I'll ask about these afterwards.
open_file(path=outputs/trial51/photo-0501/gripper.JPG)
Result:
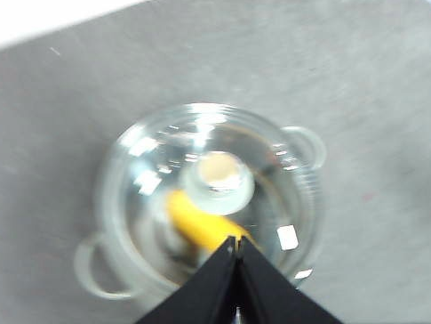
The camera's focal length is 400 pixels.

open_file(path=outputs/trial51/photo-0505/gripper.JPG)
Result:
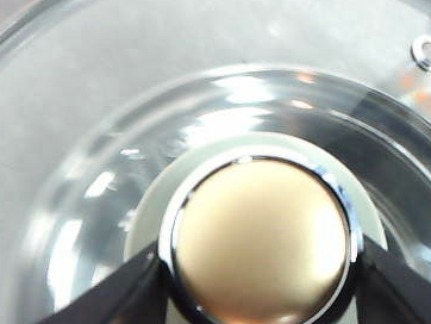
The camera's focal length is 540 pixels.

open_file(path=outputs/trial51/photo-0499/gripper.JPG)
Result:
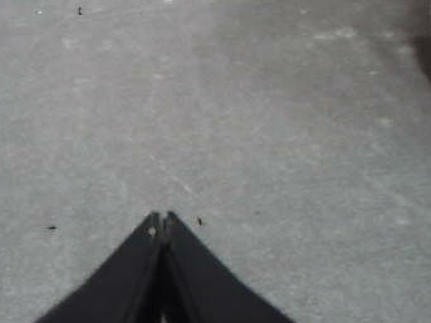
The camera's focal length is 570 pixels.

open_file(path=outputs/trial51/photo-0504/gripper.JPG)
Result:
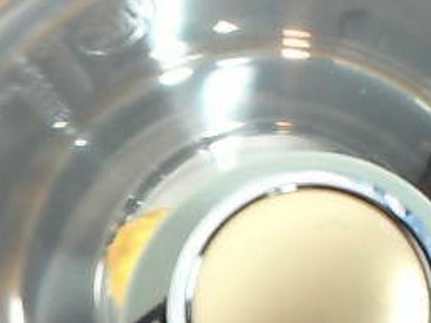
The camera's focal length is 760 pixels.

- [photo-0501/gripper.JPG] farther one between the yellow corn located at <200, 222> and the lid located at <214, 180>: The yellow corn
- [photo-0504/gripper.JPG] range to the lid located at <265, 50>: 18.2 cm
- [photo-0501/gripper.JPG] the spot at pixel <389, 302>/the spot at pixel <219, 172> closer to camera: The spot at pixel <219, 172>
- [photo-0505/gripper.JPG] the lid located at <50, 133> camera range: 37.4 cm
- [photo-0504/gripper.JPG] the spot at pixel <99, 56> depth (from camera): 17.4 cm
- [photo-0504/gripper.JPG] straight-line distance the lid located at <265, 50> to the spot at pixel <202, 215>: 6.4 cm
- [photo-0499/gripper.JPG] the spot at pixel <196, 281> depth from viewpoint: 9.7 cm
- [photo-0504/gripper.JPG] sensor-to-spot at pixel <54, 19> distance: 16.7 cm
